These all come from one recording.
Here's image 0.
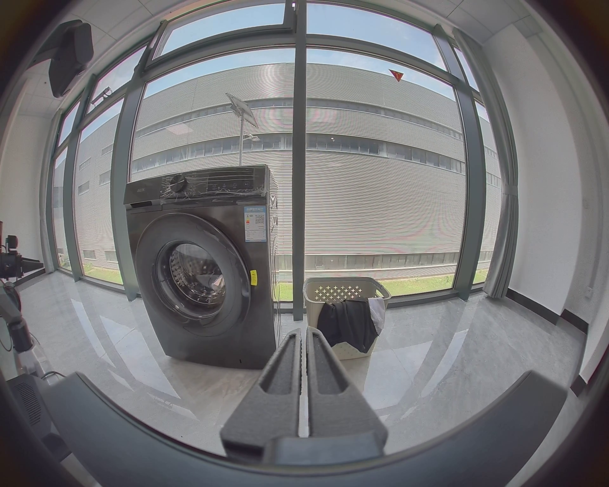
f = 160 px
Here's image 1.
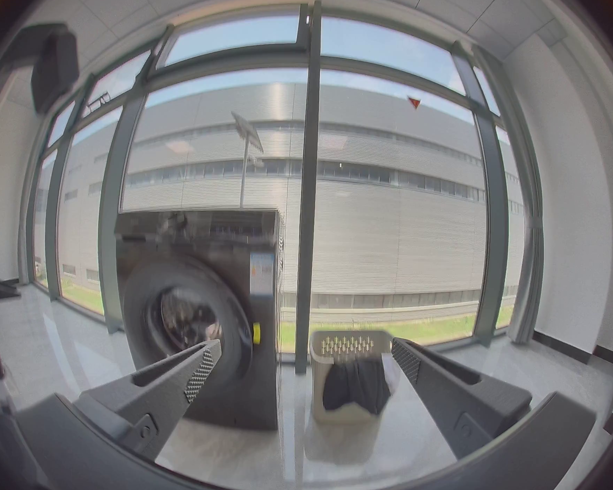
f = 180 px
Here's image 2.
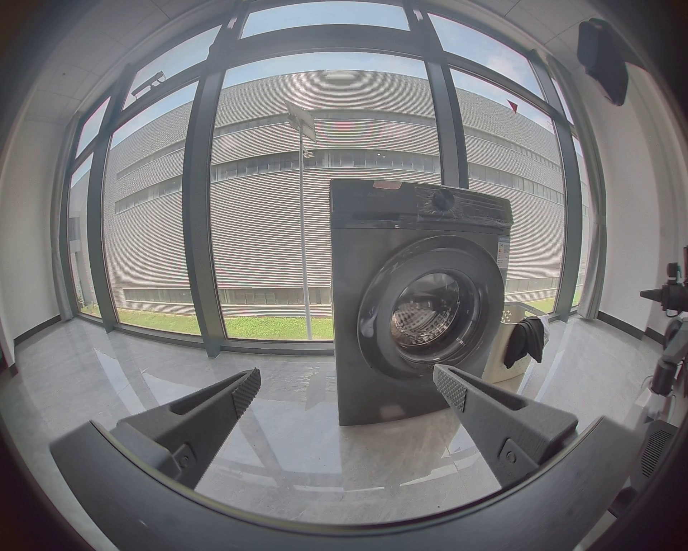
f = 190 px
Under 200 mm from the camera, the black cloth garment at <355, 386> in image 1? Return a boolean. False
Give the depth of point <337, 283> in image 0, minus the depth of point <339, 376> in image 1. 339 mm.
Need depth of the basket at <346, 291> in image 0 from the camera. Approximately 872 mm.
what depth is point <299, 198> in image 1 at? Approximately 1016 mm.
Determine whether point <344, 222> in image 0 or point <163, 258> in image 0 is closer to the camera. Point <163, 258> in image 0.
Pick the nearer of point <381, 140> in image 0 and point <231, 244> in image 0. Point <231, 244> in image 0.
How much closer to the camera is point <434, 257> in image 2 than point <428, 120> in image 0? 453 mm.
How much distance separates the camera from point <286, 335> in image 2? Approximately 1147 mm.
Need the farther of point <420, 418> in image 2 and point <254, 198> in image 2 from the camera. Point <254, 198> in image 2.
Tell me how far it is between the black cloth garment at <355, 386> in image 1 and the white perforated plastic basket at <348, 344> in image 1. Approximately 306 mm.
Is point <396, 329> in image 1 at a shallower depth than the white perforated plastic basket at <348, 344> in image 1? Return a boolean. False
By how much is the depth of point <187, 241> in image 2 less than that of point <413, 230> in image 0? 231 mm.
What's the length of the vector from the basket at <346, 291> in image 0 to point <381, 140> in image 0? Approximately 999 mm.
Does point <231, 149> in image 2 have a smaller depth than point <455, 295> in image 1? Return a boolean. True
